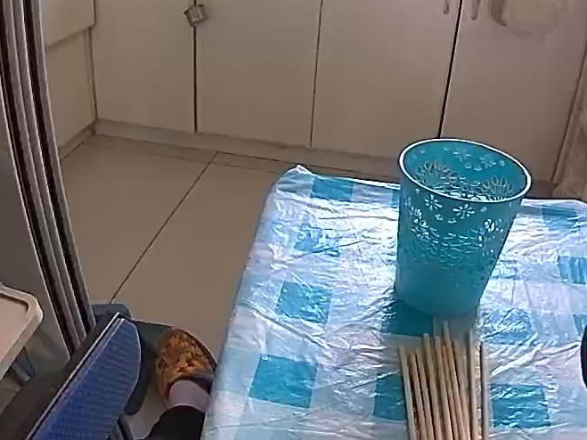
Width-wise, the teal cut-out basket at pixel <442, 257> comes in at 113 millimeters.
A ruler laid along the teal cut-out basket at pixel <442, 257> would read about 193 millimeters.
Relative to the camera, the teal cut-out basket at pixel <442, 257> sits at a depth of 532 millimeters.
